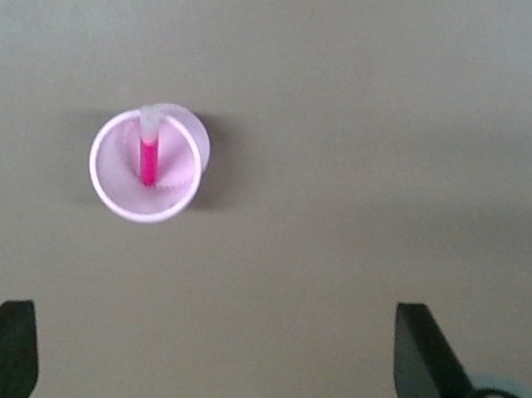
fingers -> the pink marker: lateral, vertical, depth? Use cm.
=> 7.4 cm left, 2.8 cm up and 31.5 cm forward
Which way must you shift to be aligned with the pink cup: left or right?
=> left
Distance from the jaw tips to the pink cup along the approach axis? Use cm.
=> about 37.2 cm
